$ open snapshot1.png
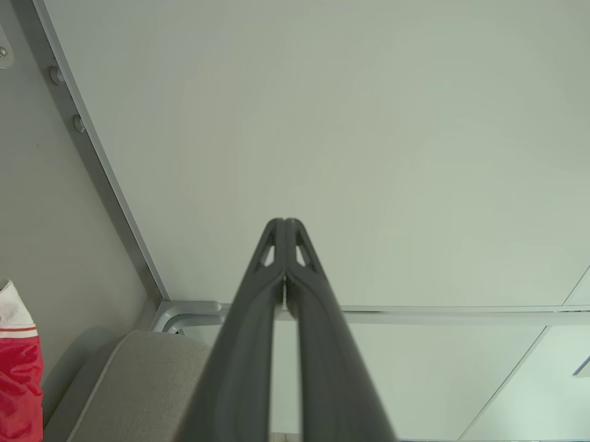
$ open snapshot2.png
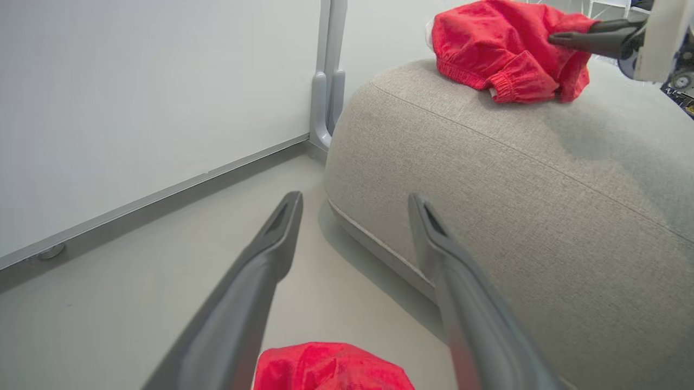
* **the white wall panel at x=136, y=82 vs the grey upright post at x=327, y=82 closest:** the white wall panel
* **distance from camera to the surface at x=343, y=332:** 0.419 m
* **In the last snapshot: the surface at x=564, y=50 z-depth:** 0.290 m
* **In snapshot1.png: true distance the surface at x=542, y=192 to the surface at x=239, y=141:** 0.620 m
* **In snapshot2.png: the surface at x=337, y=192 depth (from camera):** 0.448 m
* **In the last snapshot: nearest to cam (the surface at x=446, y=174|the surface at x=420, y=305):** the surface at x=446, y=174
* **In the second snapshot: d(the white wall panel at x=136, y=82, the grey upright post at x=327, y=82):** 0.418 m
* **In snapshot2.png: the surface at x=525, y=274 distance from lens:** 0.286 m
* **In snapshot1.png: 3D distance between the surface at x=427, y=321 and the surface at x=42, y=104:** 1.082 m
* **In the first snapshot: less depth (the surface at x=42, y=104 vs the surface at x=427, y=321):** the surface at x=42, y=104
